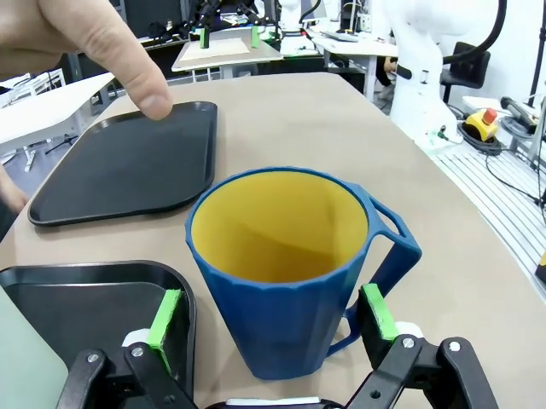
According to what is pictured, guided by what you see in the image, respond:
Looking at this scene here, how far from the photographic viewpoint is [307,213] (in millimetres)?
167

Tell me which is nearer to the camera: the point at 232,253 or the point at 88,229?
the point at 232,253

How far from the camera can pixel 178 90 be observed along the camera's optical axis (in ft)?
2.299

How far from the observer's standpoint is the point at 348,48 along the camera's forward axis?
166.0 centimetres

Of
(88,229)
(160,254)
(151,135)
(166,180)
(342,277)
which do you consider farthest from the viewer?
(151,135)

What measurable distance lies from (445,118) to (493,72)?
250.0 cm

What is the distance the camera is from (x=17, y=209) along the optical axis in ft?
1.338

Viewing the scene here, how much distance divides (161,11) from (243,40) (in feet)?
8.363

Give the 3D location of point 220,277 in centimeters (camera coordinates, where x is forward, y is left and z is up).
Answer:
(10.6, 1.8, -2.4)

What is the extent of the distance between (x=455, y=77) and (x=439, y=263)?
2909mm

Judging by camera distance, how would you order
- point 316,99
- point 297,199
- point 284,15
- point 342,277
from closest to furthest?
point 342,277 → point 297,199 → point 316,99 → point 284,15

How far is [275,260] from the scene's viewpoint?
0.191 meters

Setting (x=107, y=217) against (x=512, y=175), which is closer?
(x=107, y=217)

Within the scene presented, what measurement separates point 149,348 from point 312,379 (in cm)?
12.7

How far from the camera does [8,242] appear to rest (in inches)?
11.45

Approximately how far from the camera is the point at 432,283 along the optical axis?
0.234 metres

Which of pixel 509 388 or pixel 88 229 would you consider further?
pixel 88 229

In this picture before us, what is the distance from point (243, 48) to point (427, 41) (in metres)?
1.475

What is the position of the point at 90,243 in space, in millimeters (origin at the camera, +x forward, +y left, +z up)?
(290, 194, -36)

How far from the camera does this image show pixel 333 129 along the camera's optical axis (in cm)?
47.3

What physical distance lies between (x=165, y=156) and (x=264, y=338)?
1.156 feet

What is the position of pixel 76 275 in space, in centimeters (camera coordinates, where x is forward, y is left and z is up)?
(24.2, 18.2, -6.1)

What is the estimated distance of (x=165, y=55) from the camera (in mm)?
3794
